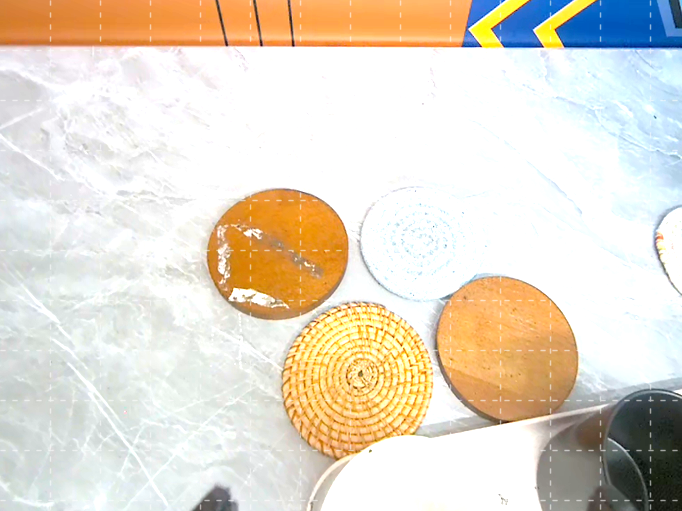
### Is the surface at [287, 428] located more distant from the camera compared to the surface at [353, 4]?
nope

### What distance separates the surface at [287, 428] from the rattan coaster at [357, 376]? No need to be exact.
2 inches

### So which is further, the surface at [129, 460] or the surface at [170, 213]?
the surface at [170, 213]

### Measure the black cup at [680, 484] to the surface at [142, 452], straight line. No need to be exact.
13 inches

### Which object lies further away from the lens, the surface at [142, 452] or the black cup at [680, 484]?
the surface at [142, 452]

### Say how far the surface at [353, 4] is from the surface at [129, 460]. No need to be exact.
18 inches

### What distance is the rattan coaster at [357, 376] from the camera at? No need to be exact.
13 inches

